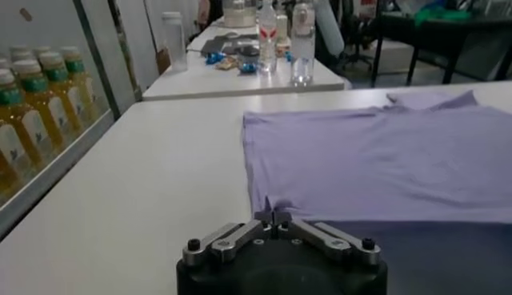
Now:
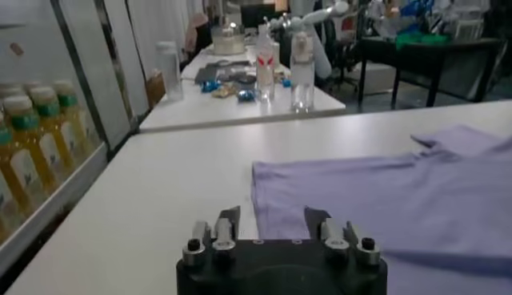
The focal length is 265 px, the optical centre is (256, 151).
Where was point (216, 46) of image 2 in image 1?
[226, 18]
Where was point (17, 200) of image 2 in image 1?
[29, 155]
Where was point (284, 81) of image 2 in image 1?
[288, 55]
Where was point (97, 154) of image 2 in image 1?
[103, 119]
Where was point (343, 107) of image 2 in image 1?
[343, 82]
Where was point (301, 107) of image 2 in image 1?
[300, 81]
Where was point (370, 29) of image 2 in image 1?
[391, 4]
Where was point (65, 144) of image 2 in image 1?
[72, 108]
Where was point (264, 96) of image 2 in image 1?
[266, 69]
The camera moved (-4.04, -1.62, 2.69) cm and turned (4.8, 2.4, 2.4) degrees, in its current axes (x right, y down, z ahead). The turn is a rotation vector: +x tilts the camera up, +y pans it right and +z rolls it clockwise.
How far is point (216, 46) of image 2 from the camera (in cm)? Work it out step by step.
In image 1: (226, 18)
Lens distortion: small
Corrected for the turn = (226, 18) rotated by (-4.8, -2.4, -2.4) degrees = (211, 46)
Disparity in x = 211 - 216 = -5 px, too small to triangulate
Depth by eye ~ 213.6 cm
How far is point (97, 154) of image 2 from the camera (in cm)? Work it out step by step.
In image 1: (103, 119)
Lens distortion: small
Corrected for the turn = (103, 119) rotated by (-4.8, -2.4, -2.4) degrees = (88, 148)
Disparity in x = 88 - 97 = -9 px, too small to triangulate
Depth by eye ~ 71.2 cm
